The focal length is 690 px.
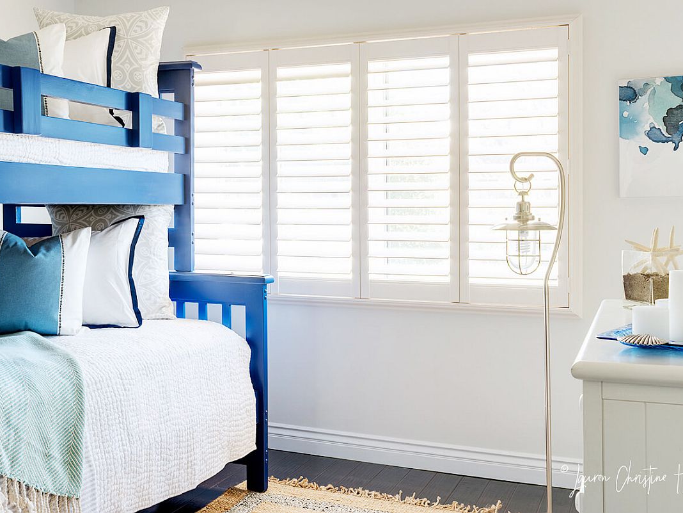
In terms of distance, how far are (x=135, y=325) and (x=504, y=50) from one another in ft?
5.86

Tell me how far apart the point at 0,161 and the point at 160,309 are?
93 centimetres

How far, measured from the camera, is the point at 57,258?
225 centimetres

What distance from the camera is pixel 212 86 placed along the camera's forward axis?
3299 millimetres

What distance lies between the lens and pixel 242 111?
127 inches

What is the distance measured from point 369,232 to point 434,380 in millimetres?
703

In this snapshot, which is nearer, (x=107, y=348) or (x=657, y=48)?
(x=107, y=348)

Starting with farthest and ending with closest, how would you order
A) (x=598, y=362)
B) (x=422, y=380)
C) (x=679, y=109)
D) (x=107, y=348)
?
(x=422, y=380)
(x=679, y=109)
(x=107, y=348)
(x=598, y=362)

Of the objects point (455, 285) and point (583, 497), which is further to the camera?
point (455, 285)

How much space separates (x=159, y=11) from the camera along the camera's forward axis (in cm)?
271

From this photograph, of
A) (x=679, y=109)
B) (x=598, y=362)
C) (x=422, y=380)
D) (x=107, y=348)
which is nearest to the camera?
(x=598, y=362)

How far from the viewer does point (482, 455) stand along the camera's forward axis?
2.93m

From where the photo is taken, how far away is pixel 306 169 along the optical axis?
315cm

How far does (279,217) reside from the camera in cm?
319

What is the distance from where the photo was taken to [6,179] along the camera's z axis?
194 centimetres

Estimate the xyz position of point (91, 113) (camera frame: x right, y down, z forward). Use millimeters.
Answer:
(-905, -518, 2505)

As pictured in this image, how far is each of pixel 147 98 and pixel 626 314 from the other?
1.75m

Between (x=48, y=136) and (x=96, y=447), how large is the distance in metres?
0.93

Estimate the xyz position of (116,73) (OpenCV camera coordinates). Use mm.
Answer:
(-858, -698, 2643)

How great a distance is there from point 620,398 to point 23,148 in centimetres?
174

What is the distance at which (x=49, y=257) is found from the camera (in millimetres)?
2230

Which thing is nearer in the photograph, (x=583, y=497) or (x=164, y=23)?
(x=583, y=497)

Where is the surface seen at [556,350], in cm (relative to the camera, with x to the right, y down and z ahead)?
(87, 38, 279)
